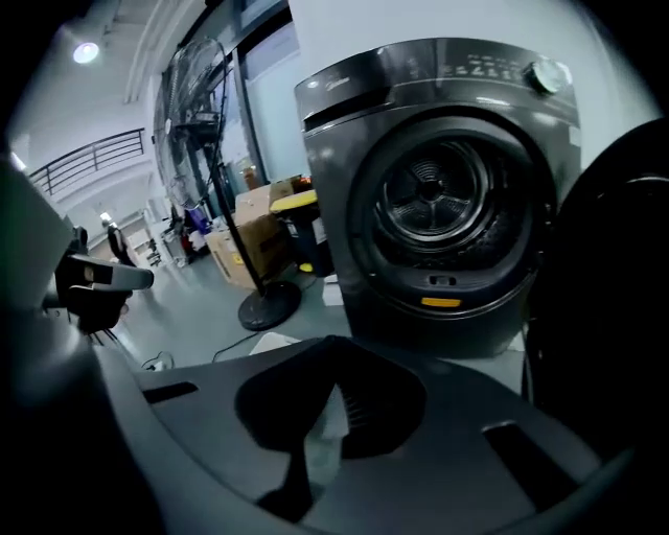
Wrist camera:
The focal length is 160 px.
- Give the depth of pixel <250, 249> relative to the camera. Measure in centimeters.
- about 99 cm
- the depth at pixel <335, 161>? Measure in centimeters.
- about 29 cm
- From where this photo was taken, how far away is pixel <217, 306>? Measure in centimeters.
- about 100 cm
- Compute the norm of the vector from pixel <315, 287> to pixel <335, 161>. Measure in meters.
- about 0.85 m
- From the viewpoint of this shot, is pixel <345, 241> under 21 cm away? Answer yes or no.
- no
